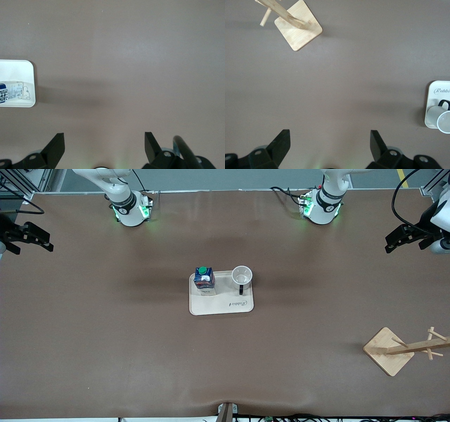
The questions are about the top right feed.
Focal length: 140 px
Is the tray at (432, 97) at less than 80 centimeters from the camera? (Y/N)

Y.

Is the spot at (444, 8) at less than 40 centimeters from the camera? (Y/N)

N.

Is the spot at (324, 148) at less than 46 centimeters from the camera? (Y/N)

N.

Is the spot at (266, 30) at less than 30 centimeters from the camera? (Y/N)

N.

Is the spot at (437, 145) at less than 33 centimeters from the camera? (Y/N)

N.

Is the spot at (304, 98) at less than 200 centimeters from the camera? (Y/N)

Y.

